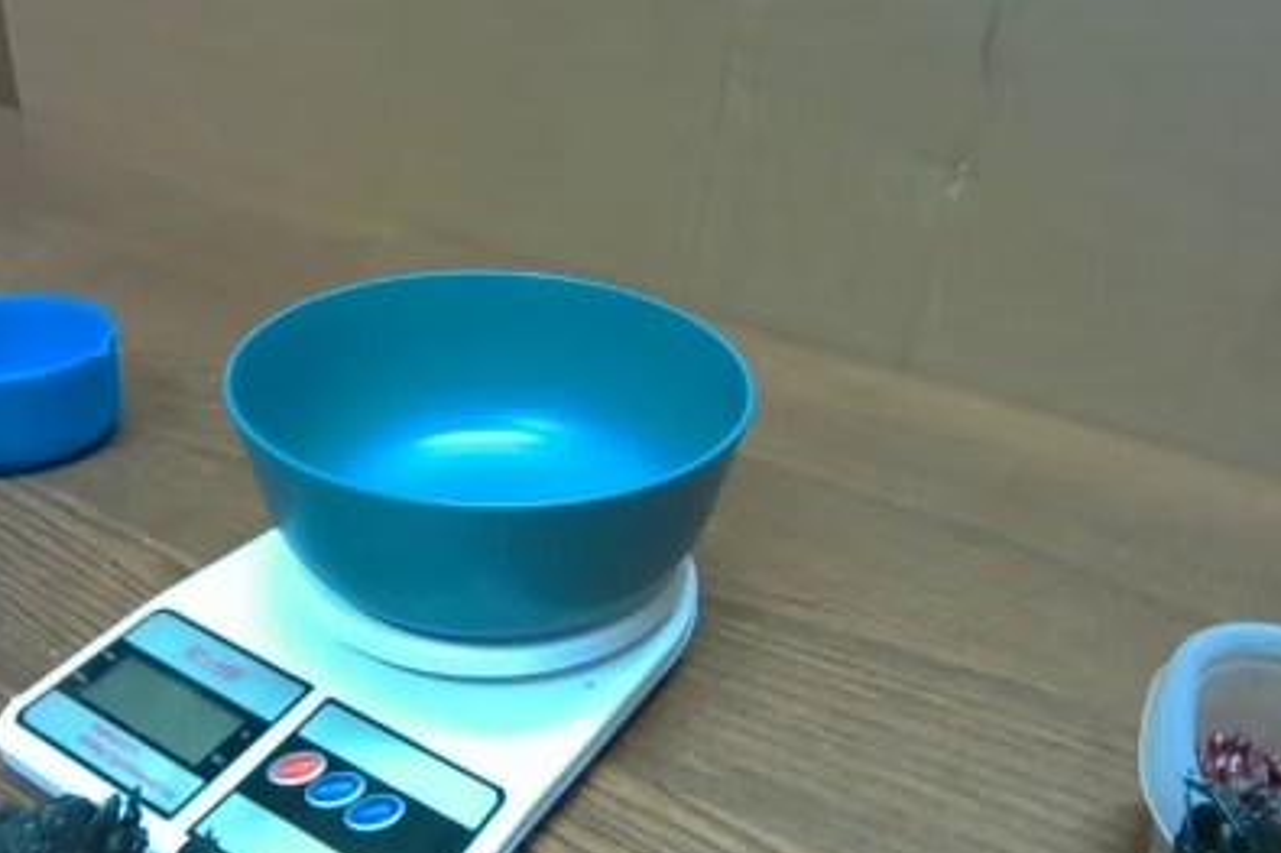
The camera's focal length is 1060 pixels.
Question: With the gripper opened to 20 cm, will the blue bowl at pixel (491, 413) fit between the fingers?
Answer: Yes

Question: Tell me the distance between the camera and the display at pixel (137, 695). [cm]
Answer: Somewhere near 31.6 cm.

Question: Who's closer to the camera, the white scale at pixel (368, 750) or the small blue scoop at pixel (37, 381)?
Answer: The white scale is closer.

